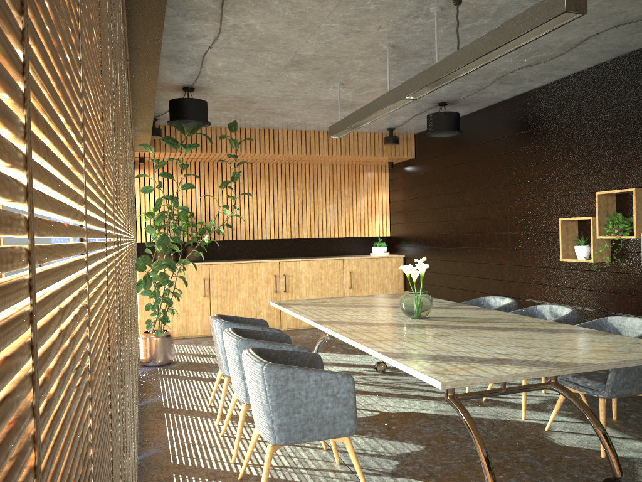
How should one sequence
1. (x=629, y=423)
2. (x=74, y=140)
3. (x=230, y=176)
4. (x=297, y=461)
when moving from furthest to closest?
(x=230, y=176), (x=629, y=423), (x=297, y=461), (x=74, y=140)

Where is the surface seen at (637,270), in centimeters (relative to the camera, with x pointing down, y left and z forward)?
(30, -324, 568)

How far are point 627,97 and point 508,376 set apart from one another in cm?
416

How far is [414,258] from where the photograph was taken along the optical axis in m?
10.3

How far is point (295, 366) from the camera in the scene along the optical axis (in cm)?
340

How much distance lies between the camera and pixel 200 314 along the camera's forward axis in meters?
9.50

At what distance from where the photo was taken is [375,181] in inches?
439

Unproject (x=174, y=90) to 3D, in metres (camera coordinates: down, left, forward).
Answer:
(-1.83, 1.78, 6.78)

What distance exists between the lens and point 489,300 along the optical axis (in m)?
6.47

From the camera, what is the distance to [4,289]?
0.24 metres

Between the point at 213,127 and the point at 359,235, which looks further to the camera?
the point at 359,235

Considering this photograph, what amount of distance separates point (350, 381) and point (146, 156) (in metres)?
6.90

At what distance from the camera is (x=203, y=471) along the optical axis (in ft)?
13.3

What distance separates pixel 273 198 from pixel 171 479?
23.3 ft

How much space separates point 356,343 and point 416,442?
1.18 metres

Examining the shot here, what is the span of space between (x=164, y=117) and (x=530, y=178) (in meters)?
5.23

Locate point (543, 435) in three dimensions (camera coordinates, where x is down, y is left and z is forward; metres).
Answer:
(1.60, -1.83, 4.59)

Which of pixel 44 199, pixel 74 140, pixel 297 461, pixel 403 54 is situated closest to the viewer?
pixel 44 199

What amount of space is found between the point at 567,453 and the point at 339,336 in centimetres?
193

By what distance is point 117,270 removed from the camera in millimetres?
1512

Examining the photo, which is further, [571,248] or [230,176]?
[230,176]

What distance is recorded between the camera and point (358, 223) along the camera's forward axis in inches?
435
